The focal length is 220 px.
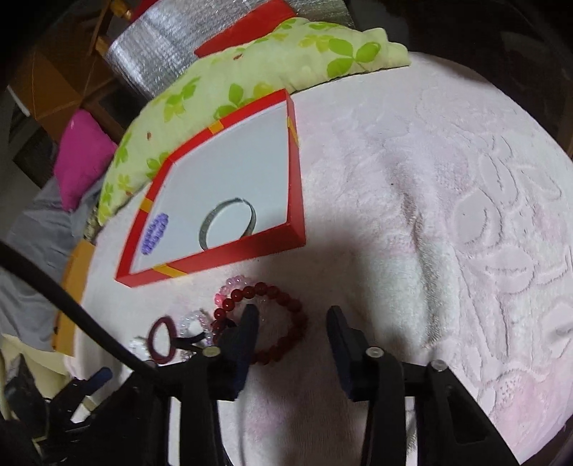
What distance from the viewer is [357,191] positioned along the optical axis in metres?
0.170

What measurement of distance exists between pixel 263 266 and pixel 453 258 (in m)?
0.139

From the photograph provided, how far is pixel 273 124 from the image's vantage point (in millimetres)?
267

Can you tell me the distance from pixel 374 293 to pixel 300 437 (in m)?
0.106

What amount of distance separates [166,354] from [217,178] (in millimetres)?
212

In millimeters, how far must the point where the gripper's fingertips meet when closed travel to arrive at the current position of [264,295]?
35

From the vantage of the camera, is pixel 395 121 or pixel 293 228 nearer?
pixel 293 228

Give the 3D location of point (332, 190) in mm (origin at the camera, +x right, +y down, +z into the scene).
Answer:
(36, -53, 181)

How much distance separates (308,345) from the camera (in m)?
0.130

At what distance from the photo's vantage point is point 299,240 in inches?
6.23

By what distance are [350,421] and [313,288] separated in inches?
3.58

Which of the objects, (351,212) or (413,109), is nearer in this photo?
(351,212)

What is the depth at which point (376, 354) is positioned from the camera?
76mm

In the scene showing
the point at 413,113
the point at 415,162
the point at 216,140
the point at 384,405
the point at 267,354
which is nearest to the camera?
the point at 384,405

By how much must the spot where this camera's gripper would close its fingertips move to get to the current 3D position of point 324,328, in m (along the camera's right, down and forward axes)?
(0.020, 0.011, 0.001)

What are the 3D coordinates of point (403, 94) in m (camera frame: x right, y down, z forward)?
(0.153, -0.214, 0.211)

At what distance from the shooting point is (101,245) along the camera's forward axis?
44.6cm

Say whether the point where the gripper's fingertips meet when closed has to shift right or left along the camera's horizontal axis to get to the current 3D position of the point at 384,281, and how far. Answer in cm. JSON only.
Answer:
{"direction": "right", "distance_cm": 5.8}

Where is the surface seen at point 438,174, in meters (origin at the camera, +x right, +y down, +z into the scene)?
(0.122, -0.065, 0.144)

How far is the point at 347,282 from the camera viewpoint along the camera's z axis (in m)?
0.139

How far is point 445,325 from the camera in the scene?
100 mm

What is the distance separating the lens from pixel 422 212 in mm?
138

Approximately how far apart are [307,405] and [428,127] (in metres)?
0.268

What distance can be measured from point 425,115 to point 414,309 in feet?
0.701

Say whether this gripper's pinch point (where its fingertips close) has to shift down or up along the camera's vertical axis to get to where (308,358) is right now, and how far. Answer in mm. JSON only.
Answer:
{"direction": "down", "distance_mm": 29}

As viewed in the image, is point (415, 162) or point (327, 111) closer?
point (415, 162)

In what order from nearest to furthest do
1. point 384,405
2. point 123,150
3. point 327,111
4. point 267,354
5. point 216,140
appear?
point 384,405
point 267,354
point 327,111
point 216,140
point 123,150
